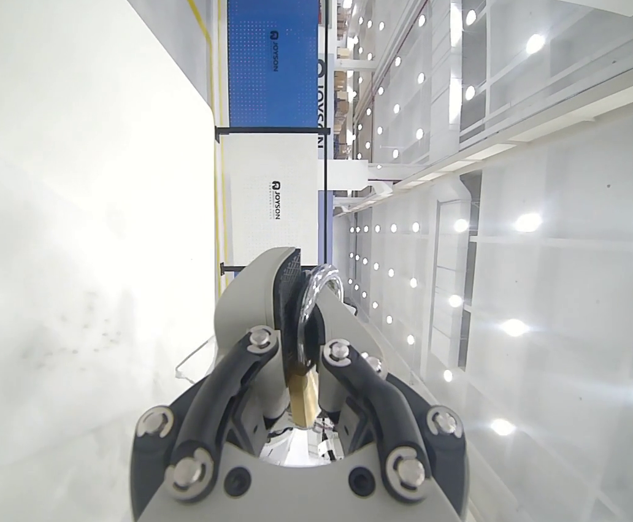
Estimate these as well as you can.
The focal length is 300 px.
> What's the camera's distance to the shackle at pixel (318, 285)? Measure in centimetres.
Depth: 12.1 cm.
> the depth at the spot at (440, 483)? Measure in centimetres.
About 6.1 cm from the camera.
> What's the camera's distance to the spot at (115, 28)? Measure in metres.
That's 0.286 m.
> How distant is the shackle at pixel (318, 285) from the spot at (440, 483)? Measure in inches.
About 3.0 in.
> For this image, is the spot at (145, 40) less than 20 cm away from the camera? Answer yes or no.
no
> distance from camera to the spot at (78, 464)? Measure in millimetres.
About 239 mm.
